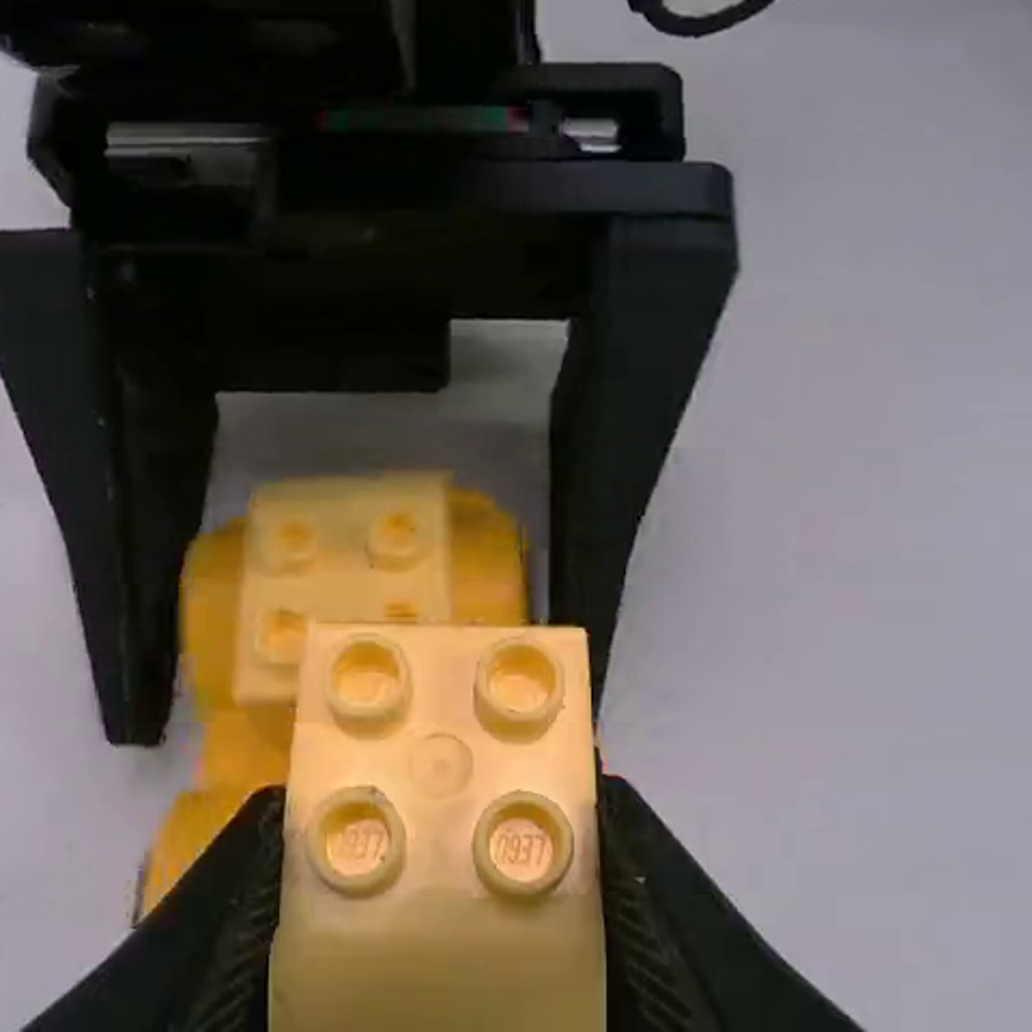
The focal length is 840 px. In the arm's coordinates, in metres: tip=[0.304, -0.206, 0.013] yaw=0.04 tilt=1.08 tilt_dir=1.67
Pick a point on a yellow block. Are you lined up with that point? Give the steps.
Yellow block: pixel (441, 955)
Spot straight below the gripper: (441, 828)
Gap right in the image ≈ 0.000 m
Gap up in the image ≈ -0.014 m
Image right, in the arm's axes = (cos(yaw), sin(yaw)) = (cos(0.04), sin(0.04)) = (0.999, 0.040)
Image up, in the arm's axes = (-sin(yaw), cos(yaw)) = (-0.040, 0.999)
Move = gap right × image right + gap up × image up = 0.000 × (0.999, 0.040) + (-0.014) × (-0.040, 0.999) = (0.001, -0.014) m
Goal = tip + move = (0.304, -0.206) + (0.001, -0.014) = (0.305, -0.220) m
Length of the move = √(0.001² + (-0.014)²) = 0.014 m
Lined up (within 0.02 m)? 0.014 < 0.02, so yes
